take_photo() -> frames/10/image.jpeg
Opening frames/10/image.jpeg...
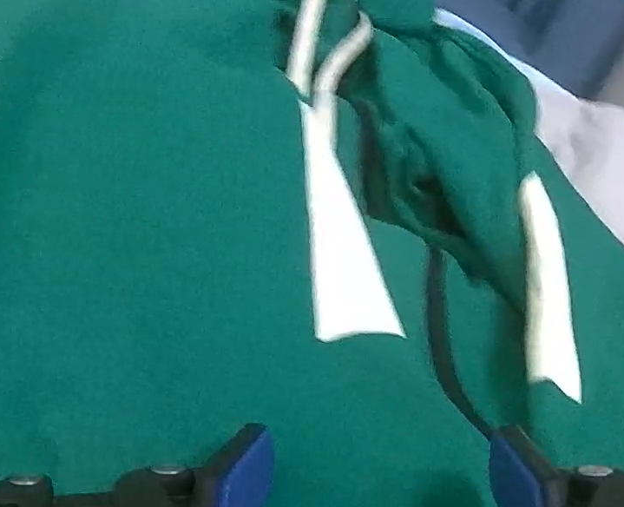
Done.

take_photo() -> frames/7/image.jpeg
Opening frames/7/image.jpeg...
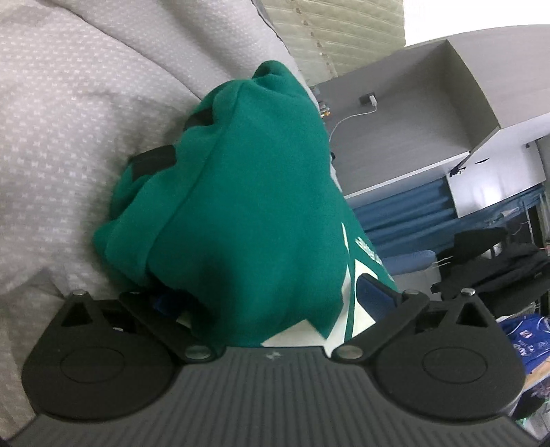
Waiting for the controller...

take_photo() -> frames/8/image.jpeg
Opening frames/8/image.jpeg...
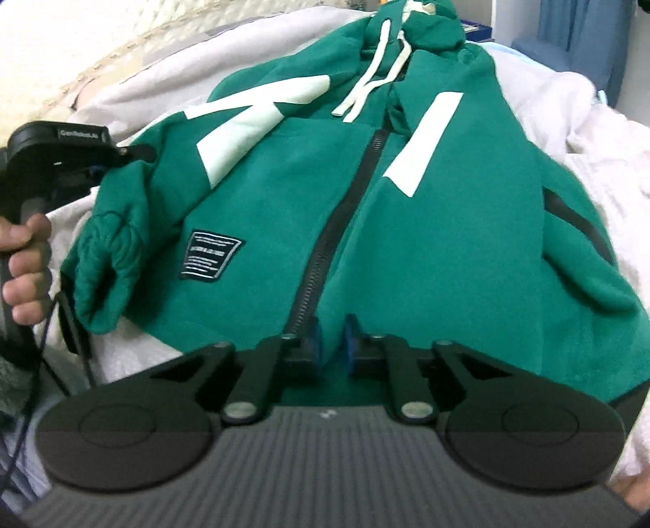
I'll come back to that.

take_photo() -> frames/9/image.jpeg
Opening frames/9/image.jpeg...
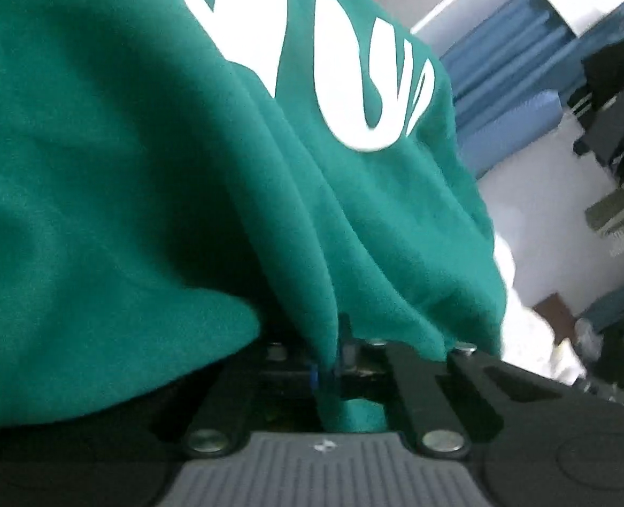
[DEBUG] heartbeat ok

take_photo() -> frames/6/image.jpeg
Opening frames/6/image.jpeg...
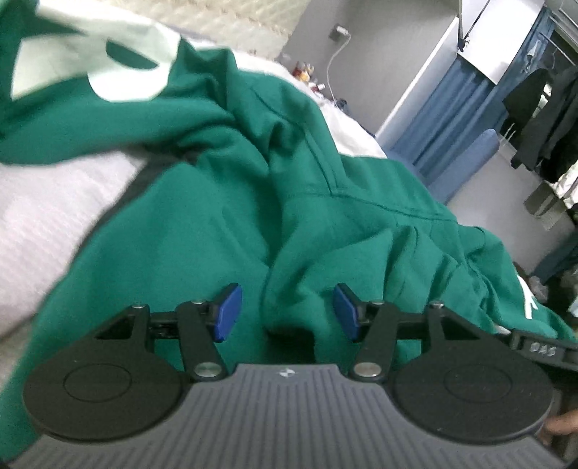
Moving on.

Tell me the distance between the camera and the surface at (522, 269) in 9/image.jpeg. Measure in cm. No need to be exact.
203
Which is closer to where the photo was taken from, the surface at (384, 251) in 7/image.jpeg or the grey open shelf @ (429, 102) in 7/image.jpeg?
grey open shelf @ (429, 102) in 7/image.jpeg
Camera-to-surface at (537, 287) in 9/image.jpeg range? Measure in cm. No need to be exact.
202
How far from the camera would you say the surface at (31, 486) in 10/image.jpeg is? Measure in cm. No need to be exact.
9
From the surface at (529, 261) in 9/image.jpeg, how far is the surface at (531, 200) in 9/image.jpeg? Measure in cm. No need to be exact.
36
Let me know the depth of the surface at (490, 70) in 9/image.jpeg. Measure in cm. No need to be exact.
169
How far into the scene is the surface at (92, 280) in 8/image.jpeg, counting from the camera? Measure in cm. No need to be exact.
14
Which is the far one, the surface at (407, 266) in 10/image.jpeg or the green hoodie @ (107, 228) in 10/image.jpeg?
surface at (407, 266) in 10/image.jpeg
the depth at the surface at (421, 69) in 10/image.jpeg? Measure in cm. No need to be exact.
48
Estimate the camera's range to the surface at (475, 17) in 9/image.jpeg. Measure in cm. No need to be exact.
136
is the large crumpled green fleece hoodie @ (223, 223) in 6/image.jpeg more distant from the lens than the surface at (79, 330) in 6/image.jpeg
Yes
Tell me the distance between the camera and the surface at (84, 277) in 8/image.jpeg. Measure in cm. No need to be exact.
14
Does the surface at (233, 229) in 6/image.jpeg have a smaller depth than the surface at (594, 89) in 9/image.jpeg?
Yes
